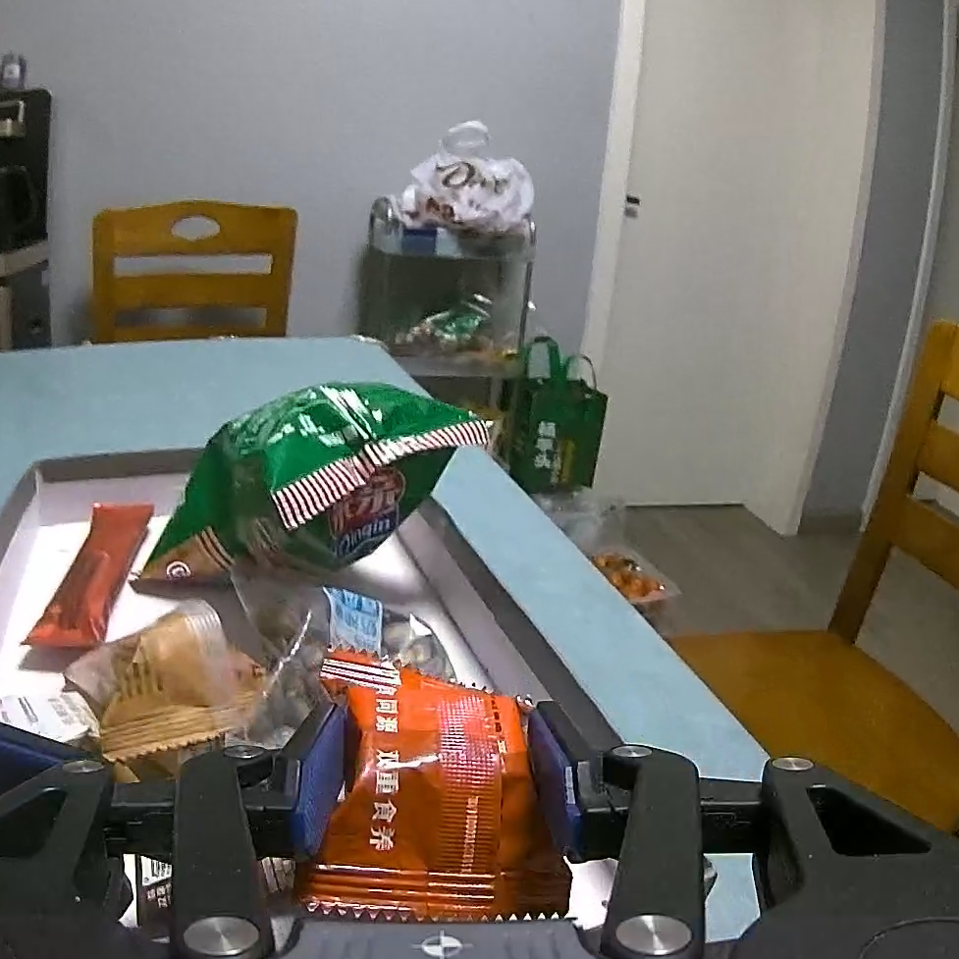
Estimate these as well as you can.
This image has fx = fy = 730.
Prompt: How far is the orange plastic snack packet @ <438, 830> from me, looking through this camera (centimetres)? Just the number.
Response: 11.8

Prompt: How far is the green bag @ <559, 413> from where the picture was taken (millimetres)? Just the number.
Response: 1756

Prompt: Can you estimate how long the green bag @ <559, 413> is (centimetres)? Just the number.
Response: 36.5

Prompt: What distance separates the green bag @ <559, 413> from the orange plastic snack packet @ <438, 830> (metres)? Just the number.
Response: 1.697

